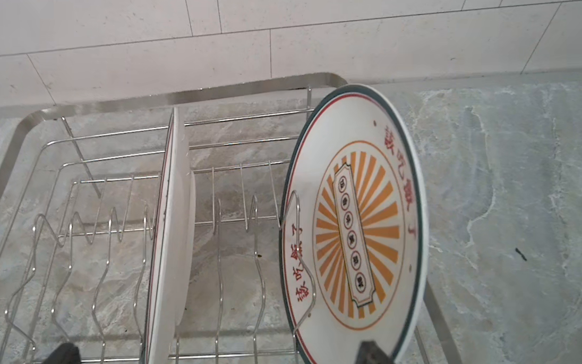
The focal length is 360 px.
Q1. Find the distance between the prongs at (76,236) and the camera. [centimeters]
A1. 35.0 centimeters

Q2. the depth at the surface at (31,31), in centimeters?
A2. 39.4 centimeters

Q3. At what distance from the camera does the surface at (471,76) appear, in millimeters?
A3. 517 millimeters

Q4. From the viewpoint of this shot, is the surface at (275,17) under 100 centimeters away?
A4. Yes

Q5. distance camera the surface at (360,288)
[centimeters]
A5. 23.8 centimeters

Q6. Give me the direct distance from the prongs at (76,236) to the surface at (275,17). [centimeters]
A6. 33.0 centimeters

